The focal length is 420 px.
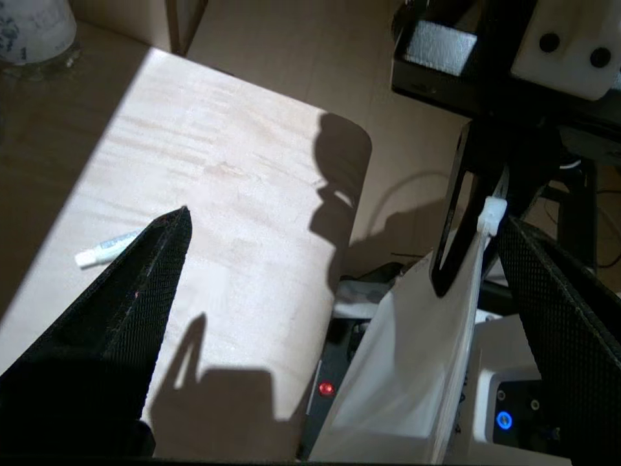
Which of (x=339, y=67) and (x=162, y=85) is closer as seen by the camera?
(x=162, y=85)

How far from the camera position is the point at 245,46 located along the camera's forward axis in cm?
126.4

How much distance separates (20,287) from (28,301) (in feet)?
0.036

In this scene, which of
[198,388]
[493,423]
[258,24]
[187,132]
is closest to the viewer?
[198,388]

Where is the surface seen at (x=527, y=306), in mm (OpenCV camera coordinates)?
(54, 18, 103)

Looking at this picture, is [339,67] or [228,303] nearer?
[228,303]

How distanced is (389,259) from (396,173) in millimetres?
269

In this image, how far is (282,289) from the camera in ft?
1.015

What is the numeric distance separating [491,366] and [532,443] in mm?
126

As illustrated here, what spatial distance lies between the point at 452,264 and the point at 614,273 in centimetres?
147.3

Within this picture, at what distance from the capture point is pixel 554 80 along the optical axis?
0.442 ft

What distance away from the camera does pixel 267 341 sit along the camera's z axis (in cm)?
29.5

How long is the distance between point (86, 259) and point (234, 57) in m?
1.103

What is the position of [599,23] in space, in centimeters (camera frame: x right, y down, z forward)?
(8.6, -6.2, 12.5)

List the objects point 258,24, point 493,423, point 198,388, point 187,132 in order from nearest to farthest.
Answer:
point 198,388
point 187,132
point 493,423
point 258,24

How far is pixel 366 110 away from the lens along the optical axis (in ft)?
4.291

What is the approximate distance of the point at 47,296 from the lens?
27.4 centimetres

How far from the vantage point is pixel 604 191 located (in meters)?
1.405

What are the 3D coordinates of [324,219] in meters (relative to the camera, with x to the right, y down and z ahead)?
(0.011, -0.011, 0.337)

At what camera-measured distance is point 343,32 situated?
4.510ft

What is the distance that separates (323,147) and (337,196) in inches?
1.79

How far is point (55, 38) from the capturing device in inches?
11.72
